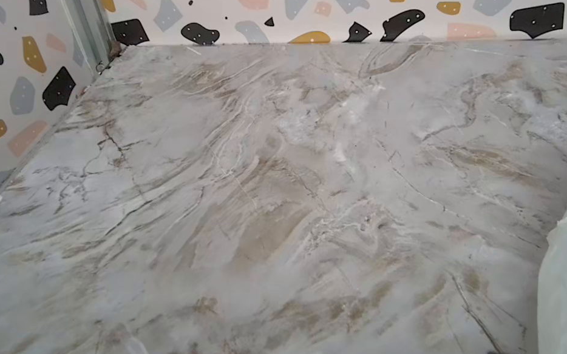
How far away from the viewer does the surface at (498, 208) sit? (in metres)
Close to 0.268 meters.
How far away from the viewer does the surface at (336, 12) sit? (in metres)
Close to 0.481 meters.
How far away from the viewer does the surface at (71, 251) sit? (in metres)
Close to 0.271 meters.
